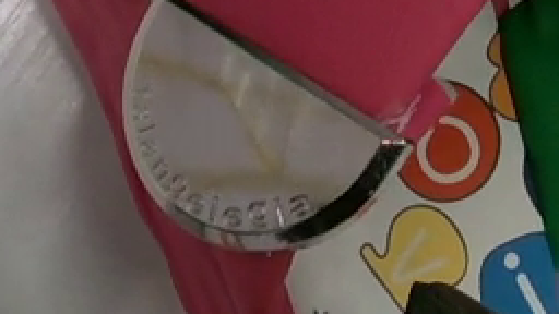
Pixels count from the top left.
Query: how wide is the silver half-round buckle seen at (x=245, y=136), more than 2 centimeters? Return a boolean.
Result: true
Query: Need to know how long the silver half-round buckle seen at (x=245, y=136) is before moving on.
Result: Tip to tip, the silver half-round buckle seen at (x=245, y=136) measures about 4.7 centimeters.
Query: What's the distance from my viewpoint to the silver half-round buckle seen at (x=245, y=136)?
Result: From the lens, the silver half-round buckle seen at (x=245, y=136) is about 14.1 centimeters away.
